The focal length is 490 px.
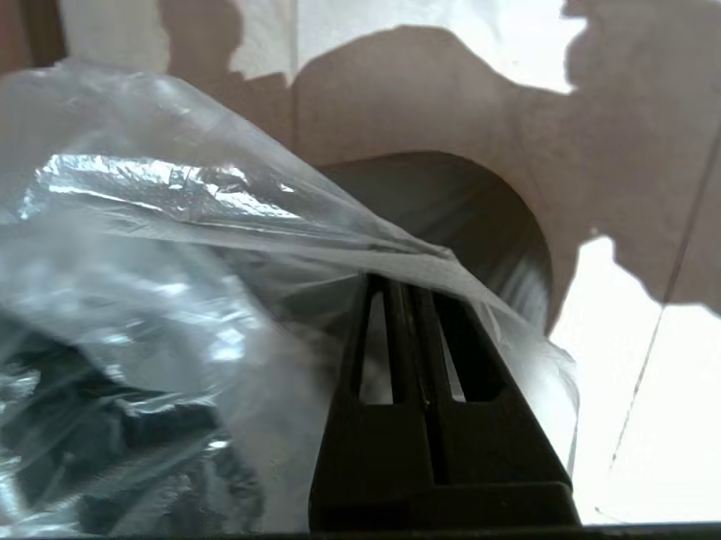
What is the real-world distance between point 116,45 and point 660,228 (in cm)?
50.5

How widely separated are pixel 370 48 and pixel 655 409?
0.332 metres

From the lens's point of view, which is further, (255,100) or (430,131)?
(255,100)

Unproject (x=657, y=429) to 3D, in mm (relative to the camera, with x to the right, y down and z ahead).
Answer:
(215, 116, 342)

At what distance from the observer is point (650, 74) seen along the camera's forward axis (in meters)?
0.269

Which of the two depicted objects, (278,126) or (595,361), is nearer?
(595,361)

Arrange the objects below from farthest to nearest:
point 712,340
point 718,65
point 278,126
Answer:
1. point 278,126
2. point 712,340
3. point 718,65

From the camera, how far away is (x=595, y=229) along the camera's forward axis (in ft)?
1.036

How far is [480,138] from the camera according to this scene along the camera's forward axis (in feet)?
1.085

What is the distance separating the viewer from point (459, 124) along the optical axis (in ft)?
1.100

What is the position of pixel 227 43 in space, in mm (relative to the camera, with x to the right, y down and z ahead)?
(-115, -195, 414)

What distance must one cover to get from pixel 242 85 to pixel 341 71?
0.340ft

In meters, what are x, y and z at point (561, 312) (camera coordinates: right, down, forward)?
(0.146, 0.031, 0.349)

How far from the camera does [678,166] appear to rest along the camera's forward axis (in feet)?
0.912

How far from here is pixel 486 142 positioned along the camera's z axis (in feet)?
1.084

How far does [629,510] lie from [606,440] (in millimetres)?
65

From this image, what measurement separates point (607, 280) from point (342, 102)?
236 mm

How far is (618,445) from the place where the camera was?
14.24 inches

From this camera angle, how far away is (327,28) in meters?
0.363

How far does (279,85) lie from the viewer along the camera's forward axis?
0.402 metres

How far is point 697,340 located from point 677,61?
175 millimetres

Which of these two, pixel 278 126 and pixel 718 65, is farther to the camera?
pixel 278 126

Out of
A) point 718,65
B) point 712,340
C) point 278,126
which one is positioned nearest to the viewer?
point 718,65
